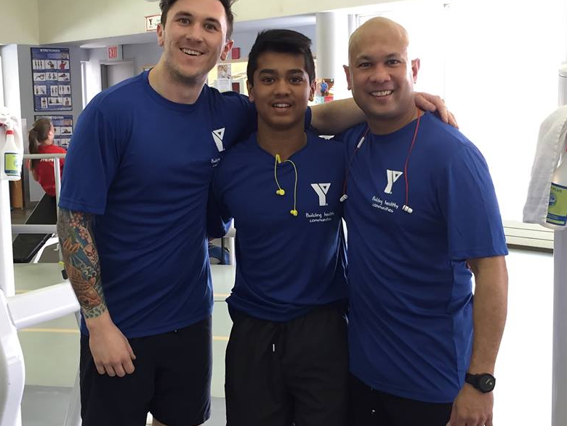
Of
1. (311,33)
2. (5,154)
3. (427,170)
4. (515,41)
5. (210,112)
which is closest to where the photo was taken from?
(427,170)

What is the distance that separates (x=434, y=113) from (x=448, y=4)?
6.22 meters

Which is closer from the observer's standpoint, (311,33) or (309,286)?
(309,286)

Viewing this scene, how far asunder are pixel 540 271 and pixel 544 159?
5199 millimetres

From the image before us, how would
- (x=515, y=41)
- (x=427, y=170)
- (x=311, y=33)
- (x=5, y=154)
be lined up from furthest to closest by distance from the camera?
(x=311, y=33)
(x=515, y=41)
(x=5, y=154)
(x=427, y=170)

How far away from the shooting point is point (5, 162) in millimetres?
3217

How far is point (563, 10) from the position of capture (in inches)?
277

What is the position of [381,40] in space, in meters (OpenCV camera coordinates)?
(0.26, -0.46, 1.87)

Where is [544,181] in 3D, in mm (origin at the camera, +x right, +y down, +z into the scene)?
(732, -88, 1963)

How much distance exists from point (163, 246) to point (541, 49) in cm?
664

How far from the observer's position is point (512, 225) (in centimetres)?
813

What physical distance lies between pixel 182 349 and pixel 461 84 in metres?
6.82

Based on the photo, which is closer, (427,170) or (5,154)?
(427,170)

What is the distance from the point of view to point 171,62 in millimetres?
2021

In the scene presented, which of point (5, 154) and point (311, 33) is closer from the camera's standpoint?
point (5, 154)

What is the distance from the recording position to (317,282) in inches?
79.9

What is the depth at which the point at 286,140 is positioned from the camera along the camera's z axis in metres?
2.07

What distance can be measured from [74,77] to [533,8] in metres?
8.51

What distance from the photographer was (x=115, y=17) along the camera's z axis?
1049 centimetres

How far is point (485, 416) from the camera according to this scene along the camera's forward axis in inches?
69.1

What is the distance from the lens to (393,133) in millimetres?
1899

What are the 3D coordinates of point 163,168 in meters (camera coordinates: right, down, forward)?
(-0.34, -0.13, 1.99)

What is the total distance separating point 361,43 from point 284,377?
3.17 feet
